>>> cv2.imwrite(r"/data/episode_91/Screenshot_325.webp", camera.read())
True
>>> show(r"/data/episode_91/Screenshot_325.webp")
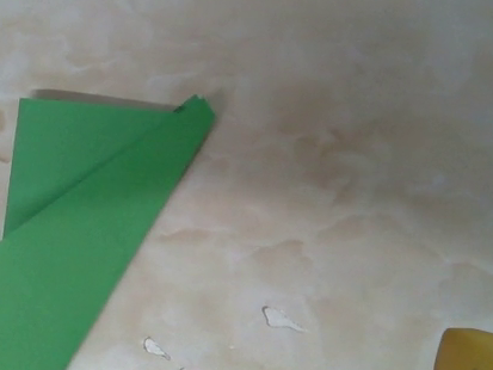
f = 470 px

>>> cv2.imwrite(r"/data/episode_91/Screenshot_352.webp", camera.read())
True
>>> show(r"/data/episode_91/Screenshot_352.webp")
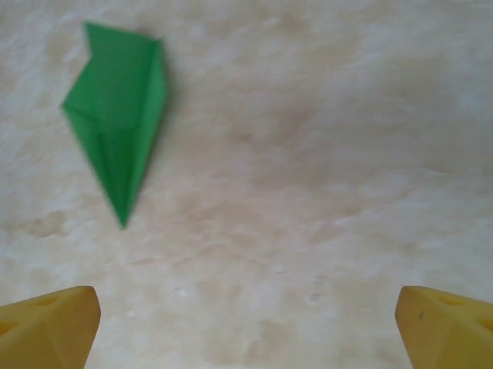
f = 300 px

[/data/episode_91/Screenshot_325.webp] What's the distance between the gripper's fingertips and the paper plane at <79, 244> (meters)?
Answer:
Distance is 0.112 m.
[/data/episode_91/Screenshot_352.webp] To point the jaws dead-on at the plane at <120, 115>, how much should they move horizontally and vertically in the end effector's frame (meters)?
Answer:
It needs 0.123 m left and 0.008 m up.
